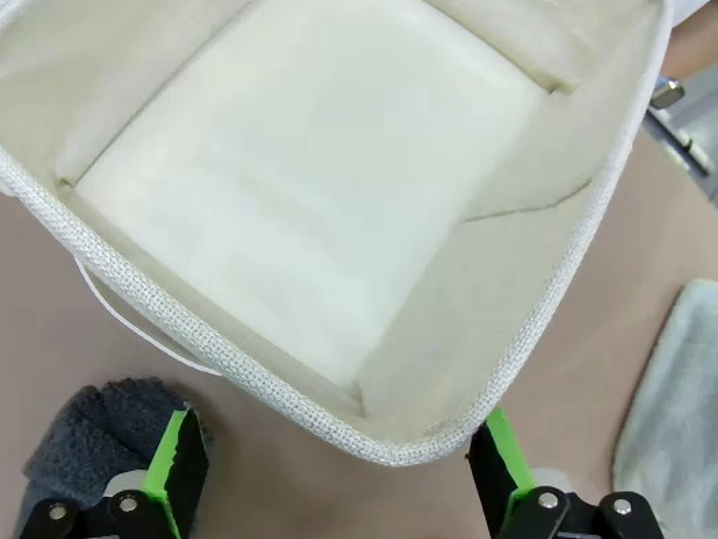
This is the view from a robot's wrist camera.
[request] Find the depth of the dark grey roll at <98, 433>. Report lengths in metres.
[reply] 0.179 m
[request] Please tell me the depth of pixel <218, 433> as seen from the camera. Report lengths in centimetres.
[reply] 24.2 cm
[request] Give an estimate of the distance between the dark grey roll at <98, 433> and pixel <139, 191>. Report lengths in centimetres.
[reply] 13.6 cm
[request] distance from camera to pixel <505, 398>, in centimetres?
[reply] 27.6 cm
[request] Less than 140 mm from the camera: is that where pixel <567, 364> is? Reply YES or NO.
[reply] NO
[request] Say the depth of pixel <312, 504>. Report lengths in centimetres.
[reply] 24.3 cm
